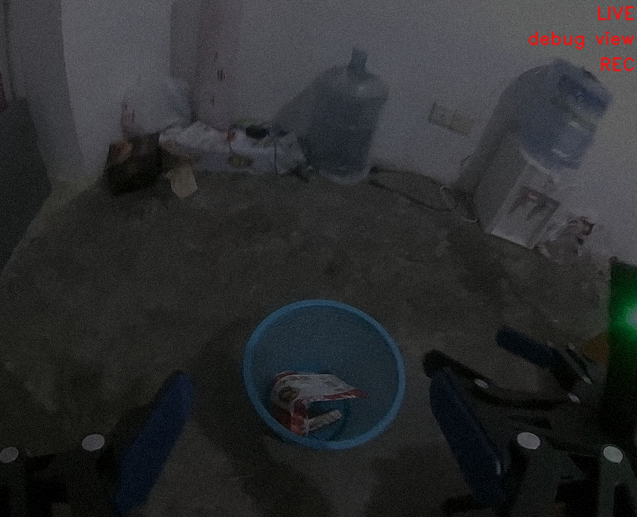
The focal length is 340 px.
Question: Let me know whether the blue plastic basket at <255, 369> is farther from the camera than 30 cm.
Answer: Yep

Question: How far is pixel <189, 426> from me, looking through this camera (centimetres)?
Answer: About 57.2 cm from the camera.

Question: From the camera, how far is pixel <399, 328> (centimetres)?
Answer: Its depth is about 82.5 cm.

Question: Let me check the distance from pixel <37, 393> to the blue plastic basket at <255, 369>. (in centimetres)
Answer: roughly 55.4 cm

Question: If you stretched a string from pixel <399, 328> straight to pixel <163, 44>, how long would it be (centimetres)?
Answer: About 140.3 cm, straight-line.

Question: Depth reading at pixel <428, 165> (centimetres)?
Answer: 134.6 cm, roughly.

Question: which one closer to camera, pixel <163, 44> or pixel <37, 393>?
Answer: Pixel <37, 393>.

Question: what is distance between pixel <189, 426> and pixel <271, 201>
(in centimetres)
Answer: About 72.4 cm, straight-line.

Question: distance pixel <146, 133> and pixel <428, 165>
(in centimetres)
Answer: Roughly 112.2 cm.

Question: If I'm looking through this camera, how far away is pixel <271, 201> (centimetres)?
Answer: Around 106.5 cm.

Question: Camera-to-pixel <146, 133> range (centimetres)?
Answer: About 102.8 cm from the camera.

